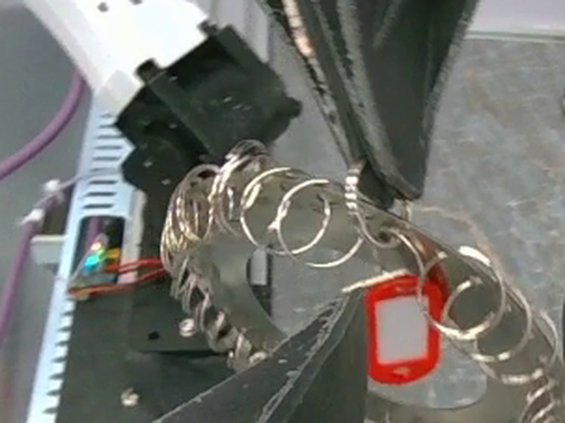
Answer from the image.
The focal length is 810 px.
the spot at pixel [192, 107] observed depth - 44.7 centimeters.
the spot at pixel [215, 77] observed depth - 46.1 centimeters.
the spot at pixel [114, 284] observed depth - 53.5 centimeters.
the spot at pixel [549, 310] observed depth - 53.1 centimeters.
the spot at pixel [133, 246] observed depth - 55.8 centimeters.
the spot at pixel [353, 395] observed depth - 11.6 centimeters.
